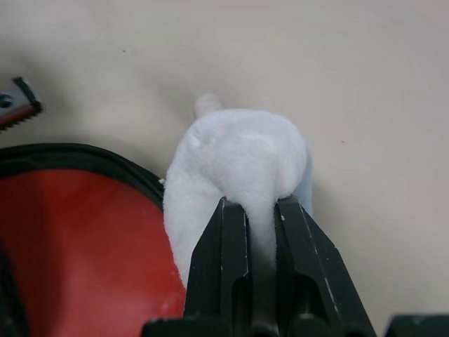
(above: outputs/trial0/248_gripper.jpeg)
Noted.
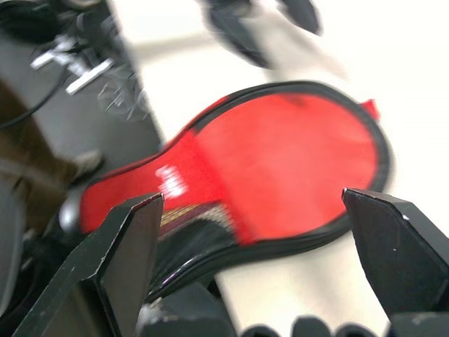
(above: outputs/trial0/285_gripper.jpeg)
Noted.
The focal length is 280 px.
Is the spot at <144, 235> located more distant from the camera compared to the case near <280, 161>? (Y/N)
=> N
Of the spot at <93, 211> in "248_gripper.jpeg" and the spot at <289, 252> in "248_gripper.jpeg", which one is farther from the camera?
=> The spot at <93, 211> in "248_gripper.jpeg"
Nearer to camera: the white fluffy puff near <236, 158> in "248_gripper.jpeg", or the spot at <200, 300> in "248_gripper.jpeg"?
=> The spot at <200, 300> in "248_gripper.jpeg"
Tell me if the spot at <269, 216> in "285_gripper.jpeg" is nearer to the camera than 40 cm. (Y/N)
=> Y
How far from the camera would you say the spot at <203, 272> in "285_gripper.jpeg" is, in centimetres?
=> 20.4 cm
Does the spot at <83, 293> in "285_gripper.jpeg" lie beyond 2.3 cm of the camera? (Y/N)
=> Y
